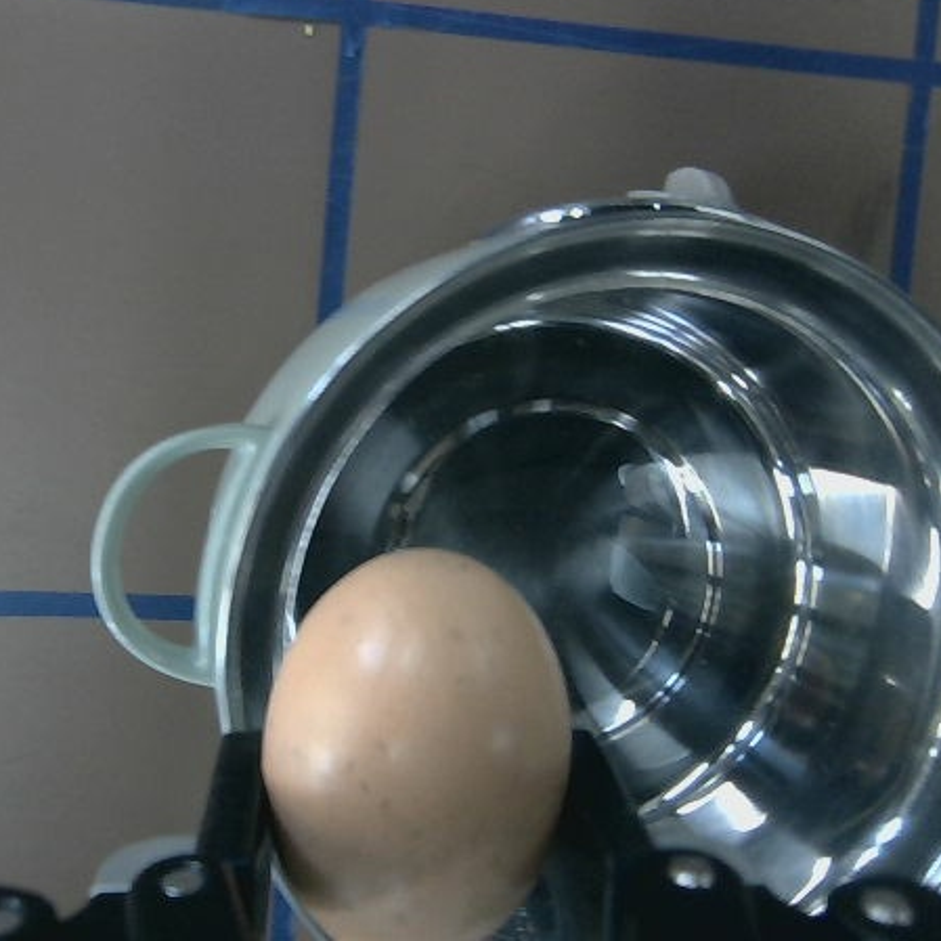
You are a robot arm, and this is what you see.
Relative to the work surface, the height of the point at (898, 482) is 10.6 centimetres.
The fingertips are 24.0 centimetres off the work surface.
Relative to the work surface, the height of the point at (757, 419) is 8.0 centimetres.
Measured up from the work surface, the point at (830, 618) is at 8.8 centimetres.
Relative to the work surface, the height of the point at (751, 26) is 0.0 centimetres.
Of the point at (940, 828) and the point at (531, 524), the point at (531, 524) is lower.
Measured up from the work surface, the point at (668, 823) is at 8.2 centimetres.
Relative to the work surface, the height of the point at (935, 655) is 11.6 centimetres.
